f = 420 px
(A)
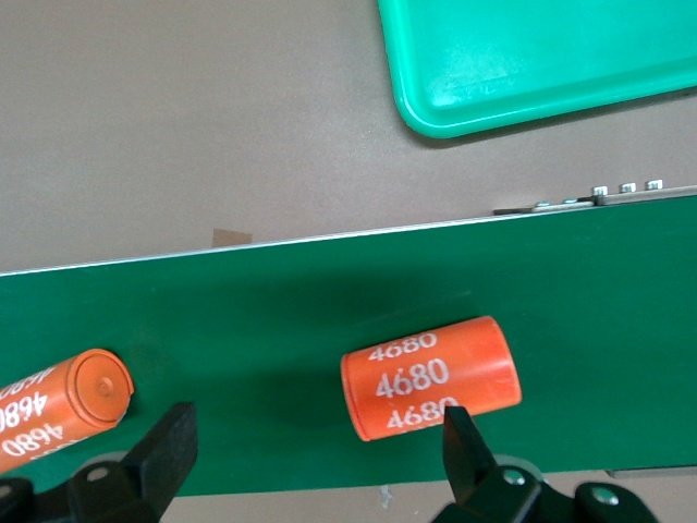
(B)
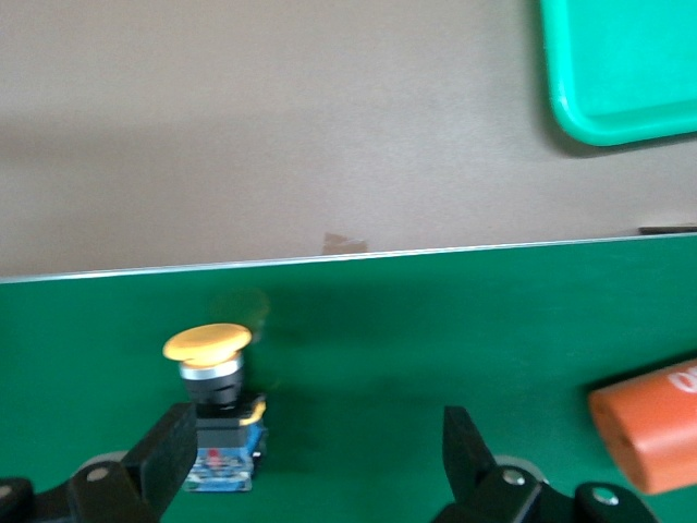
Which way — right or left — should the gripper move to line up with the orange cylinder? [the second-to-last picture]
Left
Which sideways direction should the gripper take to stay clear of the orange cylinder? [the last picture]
Left
